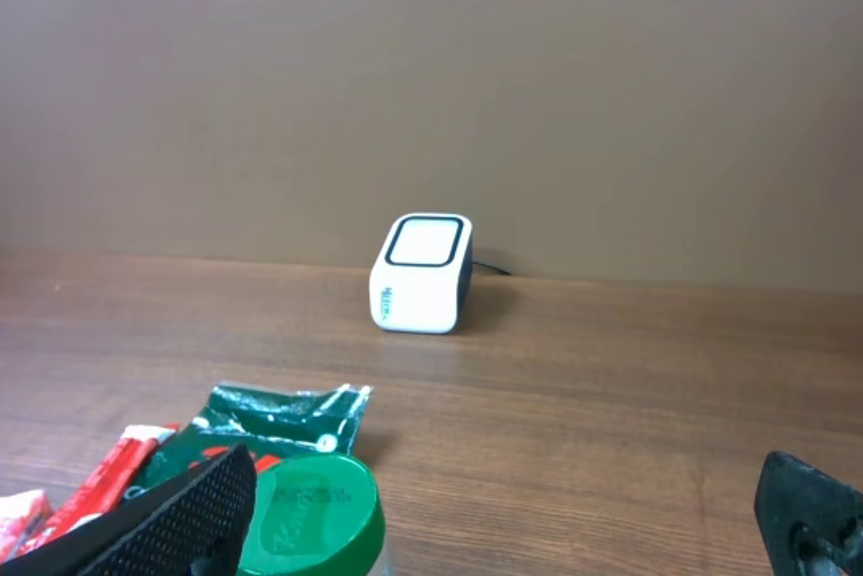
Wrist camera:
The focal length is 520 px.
### Would you say the claw sits to the left of the green lid seen at (315,533)?
no

### The packet seen at (306,422) stays put while the green lid seen at (315,533) is moved to it. Is that move closer to the camera or farther from the camera?
farther

### Will a move to the left bring the gripper farther from the packet seen at (306,422)?
no

